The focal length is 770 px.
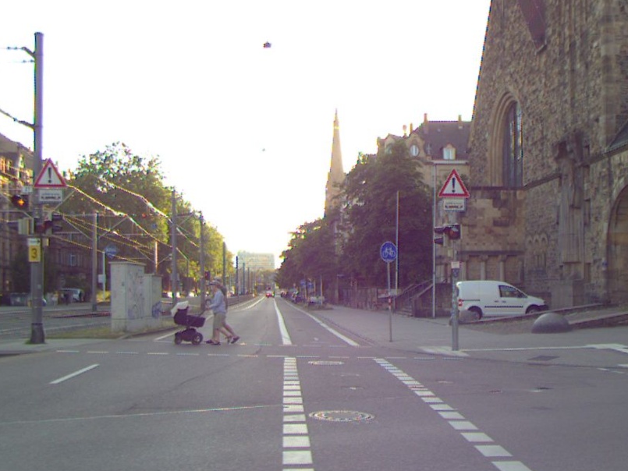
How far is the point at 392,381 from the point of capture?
1132 centimetres

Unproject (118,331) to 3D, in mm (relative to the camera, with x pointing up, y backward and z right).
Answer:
(-2615, -21630, -5447)

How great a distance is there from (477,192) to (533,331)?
20779 millimetres

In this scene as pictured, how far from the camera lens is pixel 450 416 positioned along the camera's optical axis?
833 centimetres

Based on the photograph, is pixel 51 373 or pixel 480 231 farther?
pixel 480 231

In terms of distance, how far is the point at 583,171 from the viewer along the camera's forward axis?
110 ft

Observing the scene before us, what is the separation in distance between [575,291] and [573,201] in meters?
3.93

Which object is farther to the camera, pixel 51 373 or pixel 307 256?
pixel 307 256

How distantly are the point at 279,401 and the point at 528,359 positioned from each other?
843 centimetres

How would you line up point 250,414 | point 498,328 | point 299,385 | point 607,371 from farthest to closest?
point 498,328, point 607,371, point 299,385, point 250,414

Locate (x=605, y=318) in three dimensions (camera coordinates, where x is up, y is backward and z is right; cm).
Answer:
(-274, -2585, 1004)

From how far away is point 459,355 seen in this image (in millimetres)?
16288

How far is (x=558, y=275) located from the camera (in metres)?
34.9

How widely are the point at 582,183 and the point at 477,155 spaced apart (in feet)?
57.9

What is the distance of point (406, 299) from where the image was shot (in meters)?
46.4

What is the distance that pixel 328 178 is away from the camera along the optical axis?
65438mm

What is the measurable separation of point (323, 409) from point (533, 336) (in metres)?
13.3

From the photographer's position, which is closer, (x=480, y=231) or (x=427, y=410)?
(x=427, y=410)

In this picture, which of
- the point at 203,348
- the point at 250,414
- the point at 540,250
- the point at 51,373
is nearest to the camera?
the point at 250,414

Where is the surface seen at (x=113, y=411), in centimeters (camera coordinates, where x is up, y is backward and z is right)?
(-192, -870, -226)

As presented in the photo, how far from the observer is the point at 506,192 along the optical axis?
42.2m

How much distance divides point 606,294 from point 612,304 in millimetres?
2012

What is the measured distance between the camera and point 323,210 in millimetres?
65332
